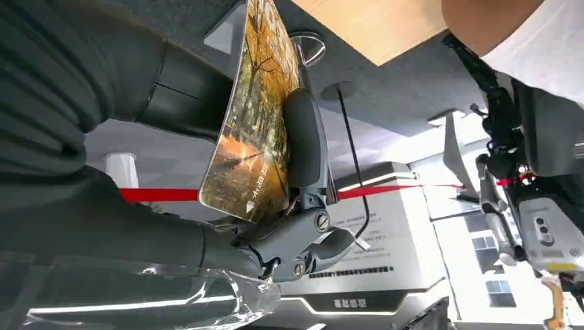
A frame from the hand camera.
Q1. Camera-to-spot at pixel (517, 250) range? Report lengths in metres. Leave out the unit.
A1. 1.67

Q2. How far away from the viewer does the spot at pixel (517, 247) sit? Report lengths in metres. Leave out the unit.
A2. 1.68

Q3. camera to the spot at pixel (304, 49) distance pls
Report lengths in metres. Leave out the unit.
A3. 1.86

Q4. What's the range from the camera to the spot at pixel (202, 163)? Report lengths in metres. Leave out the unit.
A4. 3.42

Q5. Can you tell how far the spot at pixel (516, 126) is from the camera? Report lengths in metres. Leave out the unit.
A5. 1.81

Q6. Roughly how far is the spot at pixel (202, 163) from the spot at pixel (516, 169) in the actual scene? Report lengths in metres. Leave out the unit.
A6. 2.90

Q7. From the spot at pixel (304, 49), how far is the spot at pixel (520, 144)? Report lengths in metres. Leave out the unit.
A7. 1.44

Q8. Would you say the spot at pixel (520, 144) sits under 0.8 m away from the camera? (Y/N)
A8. N

